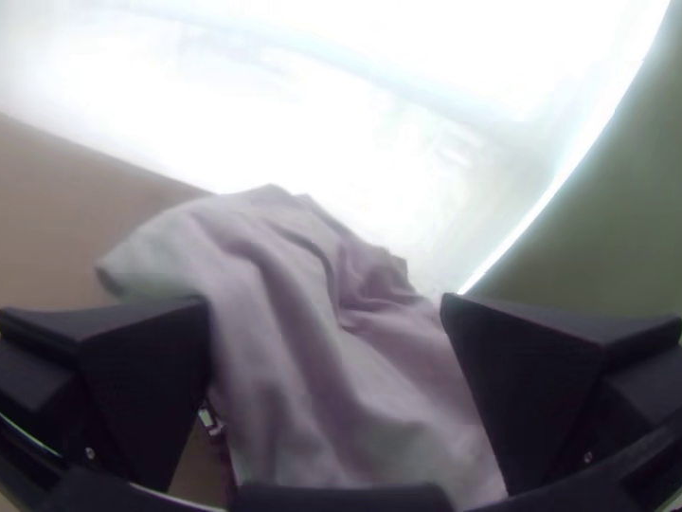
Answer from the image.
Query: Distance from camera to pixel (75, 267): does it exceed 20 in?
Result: no
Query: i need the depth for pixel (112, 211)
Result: 10.8 in
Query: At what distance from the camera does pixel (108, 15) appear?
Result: 13.8 in
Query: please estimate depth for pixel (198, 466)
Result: 6.9 in
